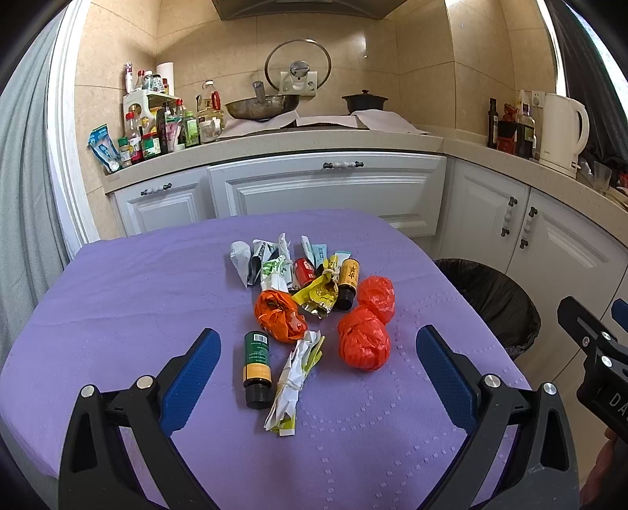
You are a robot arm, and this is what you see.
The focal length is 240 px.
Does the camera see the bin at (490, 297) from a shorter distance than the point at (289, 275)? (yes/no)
No.
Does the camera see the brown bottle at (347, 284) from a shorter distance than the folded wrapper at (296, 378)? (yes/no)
No.
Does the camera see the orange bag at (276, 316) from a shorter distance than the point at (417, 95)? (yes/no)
Yes.
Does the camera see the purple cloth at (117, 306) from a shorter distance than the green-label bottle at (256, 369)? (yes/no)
No.
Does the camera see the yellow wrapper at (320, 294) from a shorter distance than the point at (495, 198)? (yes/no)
Yes.
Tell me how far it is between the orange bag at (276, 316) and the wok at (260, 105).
81.1 centimeters.
